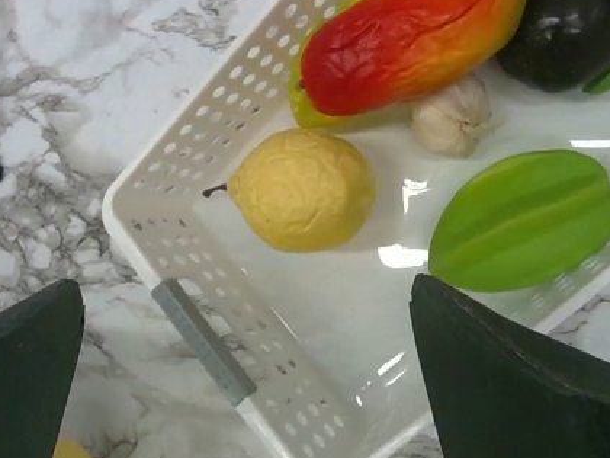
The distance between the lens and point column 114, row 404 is 432 millimeters.
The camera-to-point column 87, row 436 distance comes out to 441 millimeters.
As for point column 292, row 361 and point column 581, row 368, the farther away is point column 292, row 361.
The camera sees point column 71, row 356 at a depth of 137 millimeters.
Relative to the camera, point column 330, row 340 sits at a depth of 372 millimeters.
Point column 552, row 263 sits 281 millimeters from the camera.
